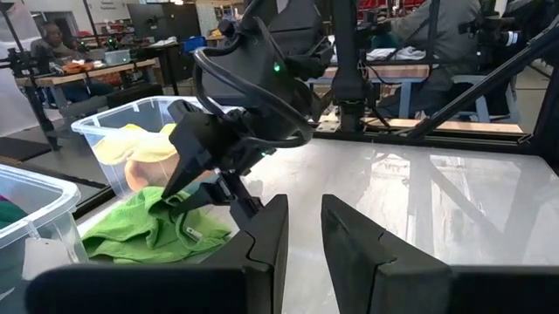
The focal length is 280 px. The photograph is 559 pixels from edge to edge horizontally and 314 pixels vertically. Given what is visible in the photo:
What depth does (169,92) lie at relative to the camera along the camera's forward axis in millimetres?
4186

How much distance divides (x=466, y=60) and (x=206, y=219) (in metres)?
1.761

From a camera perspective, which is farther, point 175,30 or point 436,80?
point 175,30

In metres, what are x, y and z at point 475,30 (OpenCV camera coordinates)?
(1.125, -0.753, 1.622)

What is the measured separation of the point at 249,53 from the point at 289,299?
0.254m

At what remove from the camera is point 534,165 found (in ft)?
1.667

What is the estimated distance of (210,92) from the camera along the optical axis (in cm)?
24.5

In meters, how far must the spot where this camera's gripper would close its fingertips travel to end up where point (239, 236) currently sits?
0.043

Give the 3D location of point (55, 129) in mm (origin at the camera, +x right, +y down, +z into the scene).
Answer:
(-2806, -377, 3475)

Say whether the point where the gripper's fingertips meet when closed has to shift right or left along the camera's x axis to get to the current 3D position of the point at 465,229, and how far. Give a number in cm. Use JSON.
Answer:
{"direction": "right", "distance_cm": 23.6}

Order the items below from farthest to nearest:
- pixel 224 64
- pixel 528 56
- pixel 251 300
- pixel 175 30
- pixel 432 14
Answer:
pixel 175 30 → pixel 432 14 → pixel 528 56 → pixel 224 64 → pixel 251 300

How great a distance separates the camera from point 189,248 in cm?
36.5

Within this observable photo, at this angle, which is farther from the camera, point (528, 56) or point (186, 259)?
point (528, 56)

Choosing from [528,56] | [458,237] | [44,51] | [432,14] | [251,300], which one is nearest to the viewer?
[251,300]

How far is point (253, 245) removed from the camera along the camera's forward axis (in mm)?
66

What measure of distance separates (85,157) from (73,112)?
0.616 metres

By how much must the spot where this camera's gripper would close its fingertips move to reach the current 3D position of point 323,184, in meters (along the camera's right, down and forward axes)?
(0.066, 0.026, 0.403)

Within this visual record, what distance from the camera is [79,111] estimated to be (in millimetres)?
3260

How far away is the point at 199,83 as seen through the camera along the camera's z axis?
248 mm

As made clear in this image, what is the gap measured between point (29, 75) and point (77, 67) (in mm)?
677

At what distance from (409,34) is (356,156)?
58.17 inches

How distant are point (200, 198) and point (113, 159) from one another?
229 millimetres

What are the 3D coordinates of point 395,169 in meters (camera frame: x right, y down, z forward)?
(0.217, 0.019, 0.538)

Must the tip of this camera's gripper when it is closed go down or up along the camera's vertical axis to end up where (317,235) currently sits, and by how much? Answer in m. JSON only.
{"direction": "down", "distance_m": 0.087}

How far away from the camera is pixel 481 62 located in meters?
1.588

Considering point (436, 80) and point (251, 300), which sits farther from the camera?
point (436, 80)

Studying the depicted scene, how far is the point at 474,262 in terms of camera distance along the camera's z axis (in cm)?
32.7
